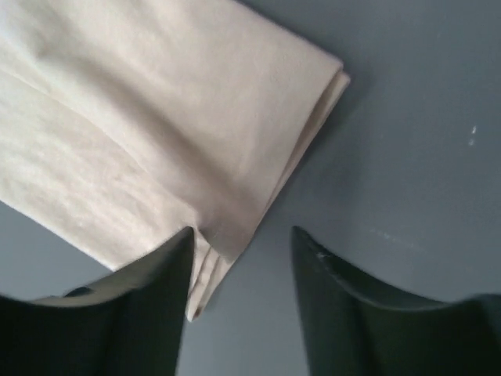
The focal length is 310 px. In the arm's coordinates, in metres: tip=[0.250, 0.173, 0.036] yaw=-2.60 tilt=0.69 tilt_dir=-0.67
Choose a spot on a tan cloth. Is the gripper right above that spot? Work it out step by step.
Tan cloth: at (157, 117)
Going straight down, the gripper lands at: (256, 216)
Error right in the picture ≈ -0.058 m
Error up in the picture ≈ 0.053 m
Picture right, in the arm's axes = (cos(yaw), sin(yaw)) = (cos(-2.60), sin(-2.60)) = (-0.857, -0.516)
Picture up, in the arm's axes = (-sin(yaw), cos(yaw)) = (0.516, -0.857)
Move = error right · picture right + error up · picture up = -0.058 · (-0.857, -0.516) + 0.053 · (0.516, -0.857) = (0.077, -0.015) m
Target = tip + move = (0.250, 0.173) + (0.077, -0.015) = (0.327, 0.158) m
Length of the move = √(0.077² + (-0.015)²) = 0.078 m
Lined up (within 0.02 m)? 0.078 ≥ 0.02, so no
